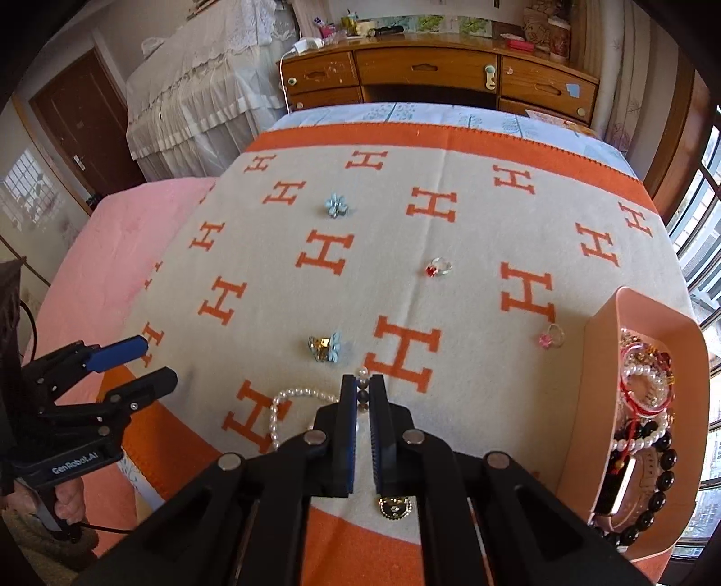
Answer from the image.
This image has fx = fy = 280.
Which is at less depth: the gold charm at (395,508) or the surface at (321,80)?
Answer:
The gold charm at (395,508)
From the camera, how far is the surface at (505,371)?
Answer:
Around 16.1 centimeters
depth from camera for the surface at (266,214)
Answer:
Around 28.5 centimeters
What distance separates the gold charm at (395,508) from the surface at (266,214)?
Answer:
Around 30.1 centimeters
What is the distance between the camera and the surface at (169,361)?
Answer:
Around 21.8 centimeters
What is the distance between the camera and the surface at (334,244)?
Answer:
Around 24.0 centimeters
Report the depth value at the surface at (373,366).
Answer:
Around 18.2 centimeters
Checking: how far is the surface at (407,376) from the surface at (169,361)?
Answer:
Around 22.2 centimeters
